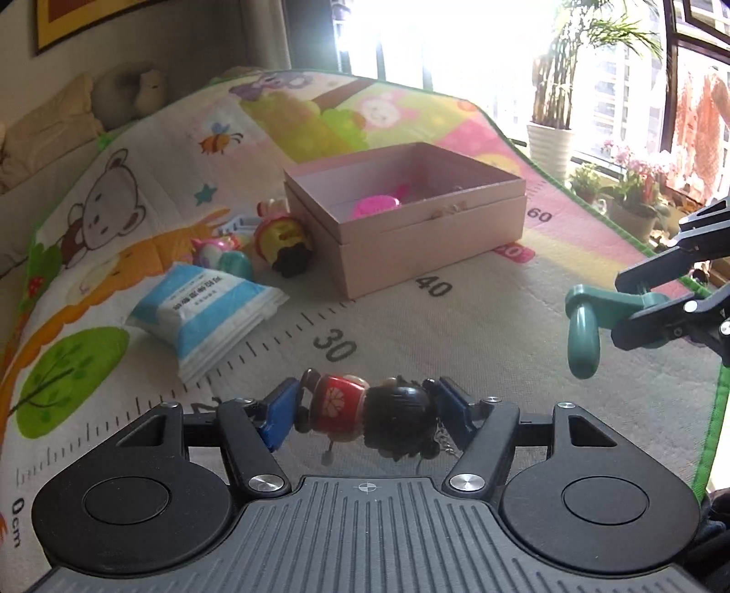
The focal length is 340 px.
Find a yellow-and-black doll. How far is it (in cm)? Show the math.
Pixel: (286, 240)
Opposite edges: (262, 257), (299, 220)
Apparent span = sqrt((299 - 262)**2 + (257 - 220)**2) = 52 px
Actual span ~ 4.8 cm
Depth = focal length * actual span / apparent span = 340 * 4.8 / 52 = 31.4 cm
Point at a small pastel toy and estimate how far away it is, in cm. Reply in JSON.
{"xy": [223, 256], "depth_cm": 28.2}
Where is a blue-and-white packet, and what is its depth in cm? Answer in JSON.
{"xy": [205, 315], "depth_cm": 21.8}
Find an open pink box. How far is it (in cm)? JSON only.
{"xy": [411, 227], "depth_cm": 26.2}
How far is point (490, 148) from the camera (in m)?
0.487
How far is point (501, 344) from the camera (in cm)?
22.1
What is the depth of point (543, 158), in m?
1.544
